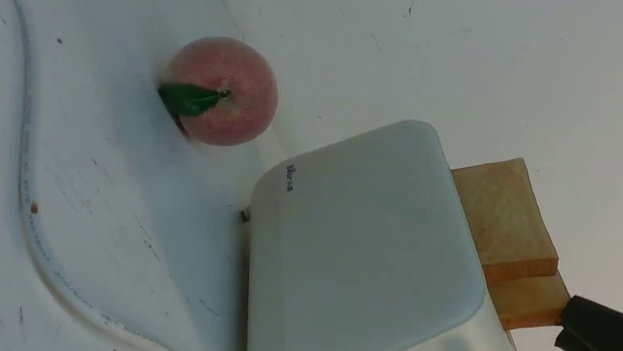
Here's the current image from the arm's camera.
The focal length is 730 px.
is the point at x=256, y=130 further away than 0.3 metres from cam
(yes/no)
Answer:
Yes.
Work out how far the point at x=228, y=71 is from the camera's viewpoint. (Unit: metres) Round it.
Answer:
Around 0.51 metres.
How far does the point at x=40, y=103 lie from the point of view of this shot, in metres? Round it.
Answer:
I'd estimate 0.37 metres.
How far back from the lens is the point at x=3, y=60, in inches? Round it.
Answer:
Roughly 14 inches from the viewpoint.
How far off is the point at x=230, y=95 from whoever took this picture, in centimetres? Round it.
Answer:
Maybe 51 centimetres.
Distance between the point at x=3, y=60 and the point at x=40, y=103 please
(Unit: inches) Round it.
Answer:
Looks like 1 inch.
